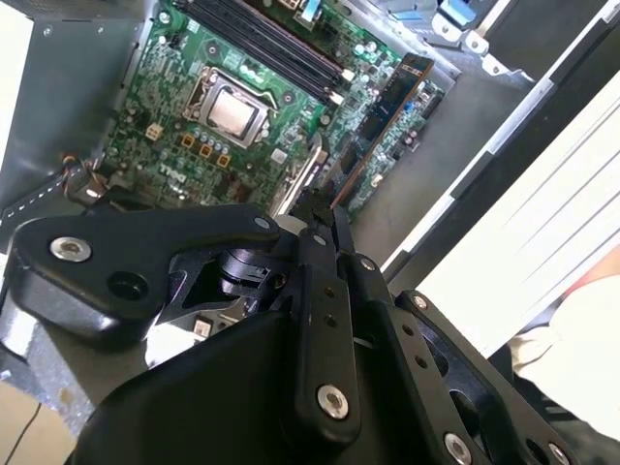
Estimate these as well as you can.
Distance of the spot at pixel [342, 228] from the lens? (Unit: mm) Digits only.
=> 145
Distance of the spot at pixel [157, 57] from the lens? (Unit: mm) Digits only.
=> 328
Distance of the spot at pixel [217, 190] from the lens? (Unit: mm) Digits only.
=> 385
